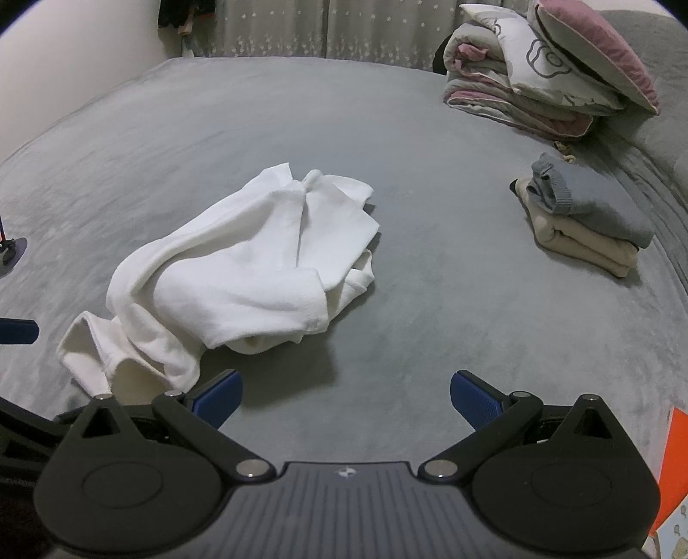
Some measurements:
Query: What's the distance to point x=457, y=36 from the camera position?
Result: It's roughly 66.0 centimetres from the lens.
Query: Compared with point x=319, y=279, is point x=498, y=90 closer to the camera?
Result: nope
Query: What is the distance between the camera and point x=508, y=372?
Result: Point x=508, y=372 sits about 25.7 centimetres away.
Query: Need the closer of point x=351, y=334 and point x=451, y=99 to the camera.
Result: The closer one is point x=351, y=334.
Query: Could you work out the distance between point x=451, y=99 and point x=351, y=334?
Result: Best guess: 86.0 centimetres.
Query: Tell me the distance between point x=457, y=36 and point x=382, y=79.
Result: I get 33.2 centimetres.
